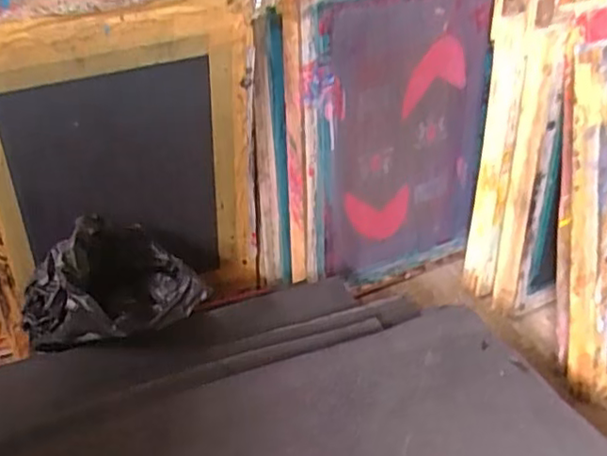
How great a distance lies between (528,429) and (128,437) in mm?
398

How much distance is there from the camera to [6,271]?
70.2cm

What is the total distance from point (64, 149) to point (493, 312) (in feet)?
2.14

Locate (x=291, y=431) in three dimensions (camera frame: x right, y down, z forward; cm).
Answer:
(-1.4, 19.6, 61.2)

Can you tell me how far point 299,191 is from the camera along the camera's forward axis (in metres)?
0.85

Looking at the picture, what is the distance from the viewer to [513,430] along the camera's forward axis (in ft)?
2.20

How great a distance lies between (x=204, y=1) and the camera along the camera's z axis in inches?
26.73

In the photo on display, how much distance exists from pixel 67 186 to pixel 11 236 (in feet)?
0.28

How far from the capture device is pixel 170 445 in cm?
57.9

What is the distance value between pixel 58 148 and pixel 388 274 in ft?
1.73

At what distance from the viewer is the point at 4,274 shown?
0.71 metres

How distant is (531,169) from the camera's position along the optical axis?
0.87m

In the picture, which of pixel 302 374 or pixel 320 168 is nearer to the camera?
pixel 302 374

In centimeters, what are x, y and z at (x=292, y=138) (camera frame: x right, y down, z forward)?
(-1.8, -11.3, 81.7)

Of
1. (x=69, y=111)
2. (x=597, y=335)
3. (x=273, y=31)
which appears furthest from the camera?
(x=597, y=335)

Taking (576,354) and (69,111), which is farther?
(576,354)

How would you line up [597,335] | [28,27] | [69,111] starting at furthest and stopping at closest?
[597,335] → [69,111] → [28,27]

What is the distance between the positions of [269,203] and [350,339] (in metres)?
0.24

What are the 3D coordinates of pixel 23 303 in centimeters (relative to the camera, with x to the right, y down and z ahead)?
(-33.7, 9.1, 72.9)

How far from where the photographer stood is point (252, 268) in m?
0.90

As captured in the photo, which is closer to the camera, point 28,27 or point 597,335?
point 28,27

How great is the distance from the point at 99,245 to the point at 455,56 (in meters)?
0.53

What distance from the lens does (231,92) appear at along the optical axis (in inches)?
29.58
